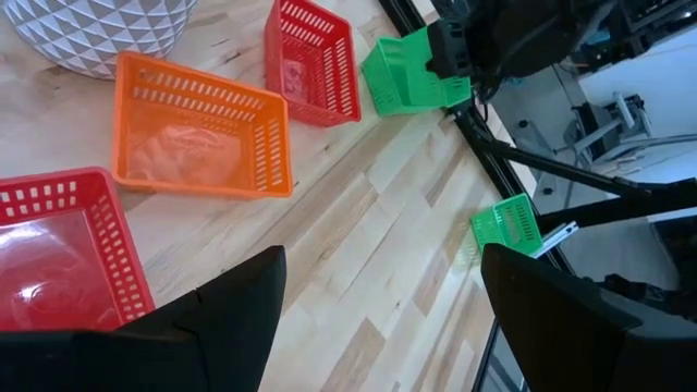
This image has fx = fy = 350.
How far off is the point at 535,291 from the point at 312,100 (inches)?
17.7

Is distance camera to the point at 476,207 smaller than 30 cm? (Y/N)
N

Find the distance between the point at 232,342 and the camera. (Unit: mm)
71

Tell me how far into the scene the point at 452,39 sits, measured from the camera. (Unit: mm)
357

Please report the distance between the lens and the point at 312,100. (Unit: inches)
19.3

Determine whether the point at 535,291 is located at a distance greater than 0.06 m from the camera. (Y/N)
Y

